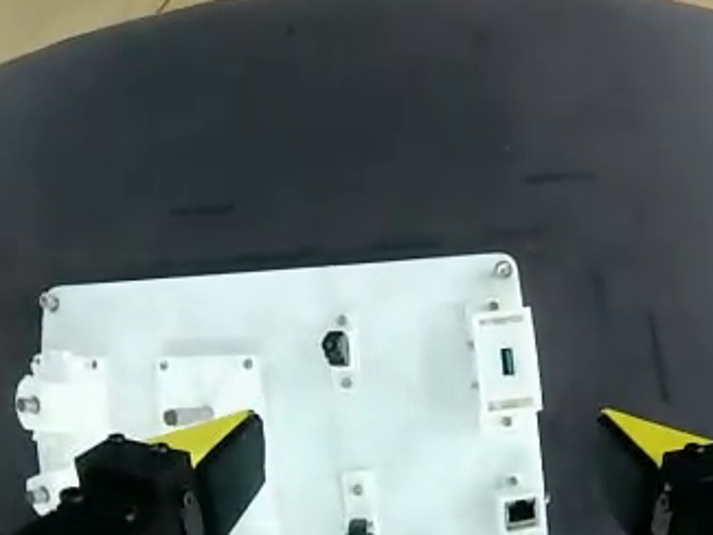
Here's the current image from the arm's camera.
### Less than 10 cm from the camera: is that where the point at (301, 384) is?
No

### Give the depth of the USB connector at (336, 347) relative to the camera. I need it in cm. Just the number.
23

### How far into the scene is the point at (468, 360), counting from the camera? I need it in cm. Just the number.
23

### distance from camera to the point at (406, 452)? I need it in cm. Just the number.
22

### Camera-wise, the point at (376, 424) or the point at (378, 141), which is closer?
point at (376, 424)

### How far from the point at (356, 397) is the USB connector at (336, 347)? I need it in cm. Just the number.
3

